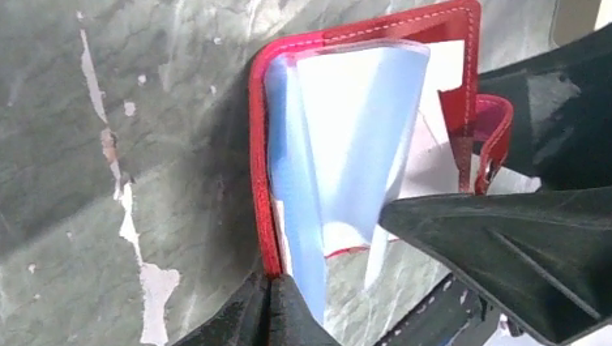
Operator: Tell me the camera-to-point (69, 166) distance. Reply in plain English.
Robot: I'd say 6.0 inches.
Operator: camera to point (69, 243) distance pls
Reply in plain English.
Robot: Estimated at 6.3 inches.
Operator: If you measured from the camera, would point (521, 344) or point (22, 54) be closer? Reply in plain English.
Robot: Point (22, 54) is closer.
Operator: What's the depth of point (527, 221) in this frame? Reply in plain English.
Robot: Roughly 7.2 inches from the viewpoint.
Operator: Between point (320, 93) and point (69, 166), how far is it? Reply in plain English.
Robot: Around 3.1 inches, point to point.
